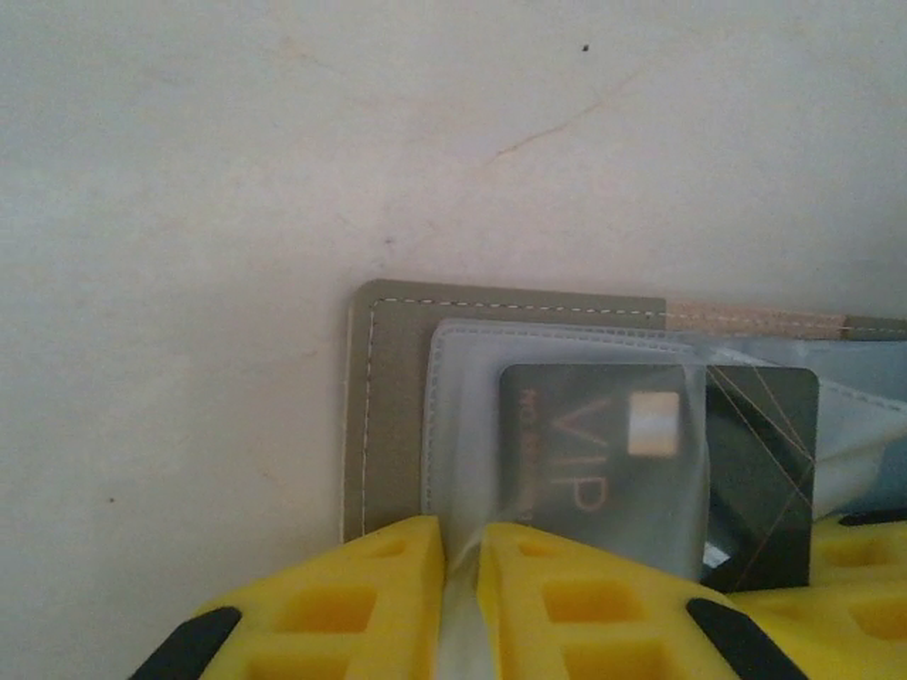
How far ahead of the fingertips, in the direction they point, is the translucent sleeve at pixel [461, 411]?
Approx. 0.006 meters.

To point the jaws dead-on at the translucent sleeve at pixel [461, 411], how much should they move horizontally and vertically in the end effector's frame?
About 0.000 meters left and 0.023 meters up.

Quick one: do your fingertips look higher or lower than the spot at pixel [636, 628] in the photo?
In the photo, the fingertips appear higher than the spot at pixel [636, 628].

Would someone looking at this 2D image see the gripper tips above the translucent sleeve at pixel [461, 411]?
No.

